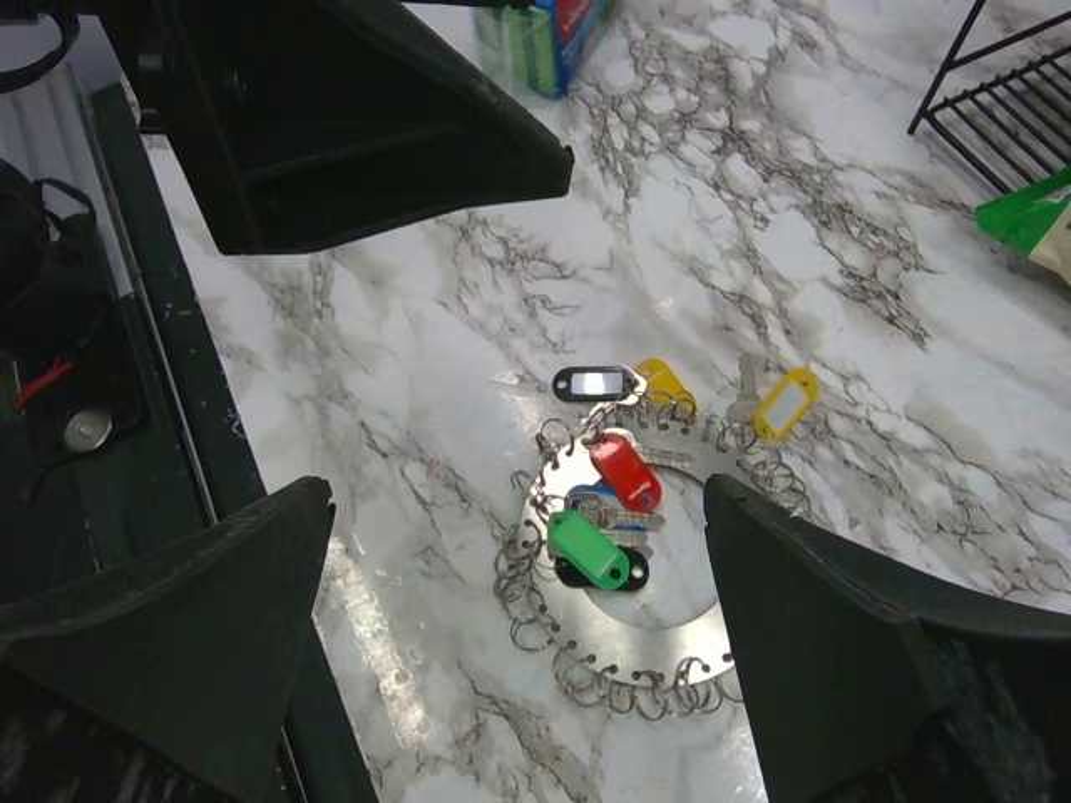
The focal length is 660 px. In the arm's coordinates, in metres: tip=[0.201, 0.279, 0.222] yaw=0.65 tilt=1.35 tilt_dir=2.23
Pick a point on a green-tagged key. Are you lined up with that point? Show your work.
Green-tagged key: pixel (574, 536)
Where the gripper would land if lowered straight down: (562, 631)
Gap right in the picture ≈ 0.009 m
Gap up in the picture ≈ 0.045 m
Picture right, in the arm's axes = (cos(yaw), sin(yaw)) = (cos(0.65), sin(0.65)) = (0.796, 0.605)
Picture up, in the arm's axes = (-sin(yaw), cos(yaw)) = (-0.605, 0.796)
Move = gap right · picture right + gap up · picture up = 0.009 · (0.796, 0.605) + 0.045 · (-0.605, 0.796) = (-0.020, 0.041) m
New position = tip + move = (0.201, 0.279) + (-0.020, 0.041) = (0.181, 0.320) m
Length of the move = √((-0.020)² + 0.041²) = 0.046 m
Lined up (within 0.02 m)? 0.046 ≥ 0.02, so no
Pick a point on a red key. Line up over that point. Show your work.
Red key: pixel (614, 459)
Where the gripper would land if lowered straight down: (562, 631)
Gap right in the picture ≈ 0.032 m
Gap up in the picture ≈ 0.086 m
Picture right, in the arm's axes = (cos(yaw), sin(yaw)) = (cos(0.65), sin(0.65)) = (0.796, 0.605)
Picture up, in the arm's axes = (-sin(yaw), cos(yaw)) = (-0.605, 0.796)
Move = gap right · picture right + gap up · picture up = 0.032 · (0.796, 0.605) + 0.086 · (-0.605, 0.796) = (-0.027, 0.088) m
New position = tip + move = (0.201, 0.279) + (-0.027, 0.088) = (0.174, 0.367) m
Length of the move = √((-0.027)² + 0.088²) = 0.092 m
Lined up already (within 0.02 m)? 0.092 ≥ 0.02, so no
